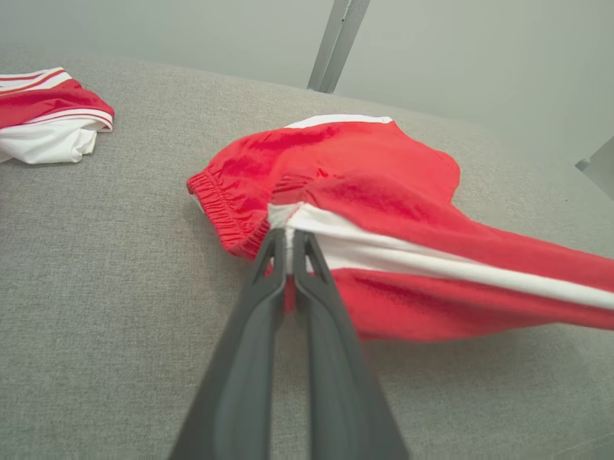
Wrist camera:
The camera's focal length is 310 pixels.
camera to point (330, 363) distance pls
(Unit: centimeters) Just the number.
6.4
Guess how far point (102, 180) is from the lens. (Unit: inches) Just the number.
9.0
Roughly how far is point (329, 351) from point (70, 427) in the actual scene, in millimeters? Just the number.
169
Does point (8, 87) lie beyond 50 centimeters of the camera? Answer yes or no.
no
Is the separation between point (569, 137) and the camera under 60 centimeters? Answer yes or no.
no
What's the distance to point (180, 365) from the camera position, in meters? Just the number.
0.179
